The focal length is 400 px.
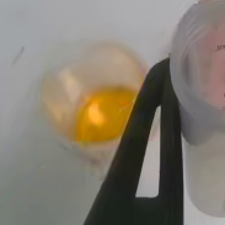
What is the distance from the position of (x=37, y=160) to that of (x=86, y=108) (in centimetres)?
6.3

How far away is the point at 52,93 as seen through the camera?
399mm

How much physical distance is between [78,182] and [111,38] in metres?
0.14

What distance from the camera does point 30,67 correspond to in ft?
1.34

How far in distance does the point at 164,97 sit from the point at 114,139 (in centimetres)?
26.9

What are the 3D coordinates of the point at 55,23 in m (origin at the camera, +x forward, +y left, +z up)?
(0.417, 0.055, 0.089)

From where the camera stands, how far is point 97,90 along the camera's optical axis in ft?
1.29

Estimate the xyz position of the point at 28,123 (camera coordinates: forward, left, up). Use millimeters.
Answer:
(395, 74, -10)

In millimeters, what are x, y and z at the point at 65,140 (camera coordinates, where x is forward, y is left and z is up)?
(386, 40, -26)

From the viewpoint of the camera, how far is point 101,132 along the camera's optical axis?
381mm

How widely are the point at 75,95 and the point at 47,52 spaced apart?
54 mm

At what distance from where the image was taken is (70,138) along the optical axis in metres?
0.39

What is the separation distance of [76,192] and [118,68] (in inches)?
4.82

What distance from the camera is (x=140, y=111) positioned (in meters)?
0.10

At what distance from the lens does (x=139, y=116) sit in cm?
10.3

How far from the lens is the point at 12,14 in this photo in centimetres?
42.6

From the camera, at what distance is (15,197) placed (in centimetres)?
37.9
